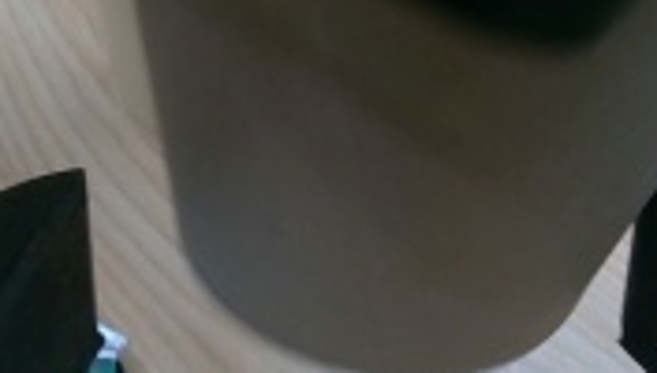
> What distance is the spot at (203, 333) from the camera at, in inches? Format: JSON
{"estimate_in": 9.4}
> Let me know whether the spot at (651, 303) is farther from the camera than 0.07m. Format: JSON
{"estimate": true}
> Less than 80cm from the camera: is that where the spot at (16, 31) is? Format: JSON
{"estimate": true}
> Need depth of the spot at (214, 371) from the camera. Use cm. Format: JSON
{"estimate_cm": 23.0}
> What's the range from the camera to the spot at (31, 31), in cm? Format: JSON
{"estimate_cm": 34.8}
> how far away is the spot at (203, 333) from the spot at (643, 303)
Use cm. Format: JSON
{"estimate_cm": 16.2}
